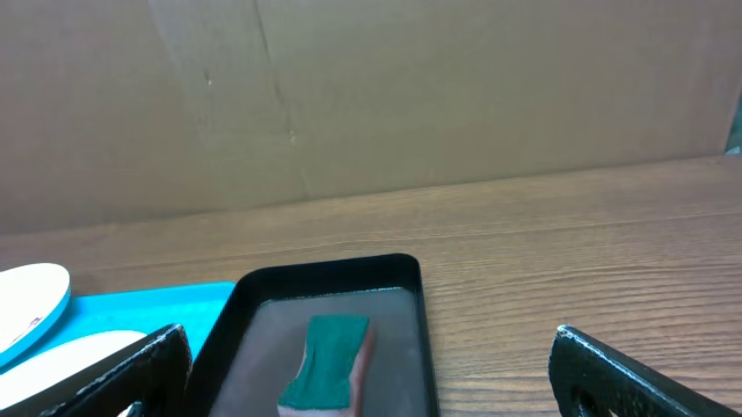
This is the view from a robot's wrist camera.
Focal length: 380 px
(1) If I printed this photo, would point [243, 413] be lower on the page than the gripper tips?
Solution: Yes.
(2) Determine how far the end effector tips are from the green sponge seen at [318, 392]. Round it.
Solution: Right now, the green sponge seen at [318, 392] is 0.20 metres from the gripper tips.
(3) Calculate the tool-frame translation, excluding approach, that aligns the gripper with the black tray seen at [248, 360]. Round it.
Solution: Aligning the claw with the black tray seen at [248, 360] in gripper coordinates takes 0.11 metres to the left and 0.20 metres down.
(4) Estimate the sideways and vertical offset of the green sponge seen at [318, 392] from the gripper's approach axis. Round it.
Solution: The alignment correction needed for the green sponge seen at [318, 392] in the gripper's frame is 0.04 metres to the left and 0.16 metres down.
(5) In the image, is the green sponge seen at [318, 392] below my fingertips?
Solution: Yes.
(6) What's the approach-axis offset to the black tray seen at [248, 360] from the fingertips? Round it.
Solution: For the fingertips to be even with the black tray seen at [248, 360], the arm must advance 0.18 metres.
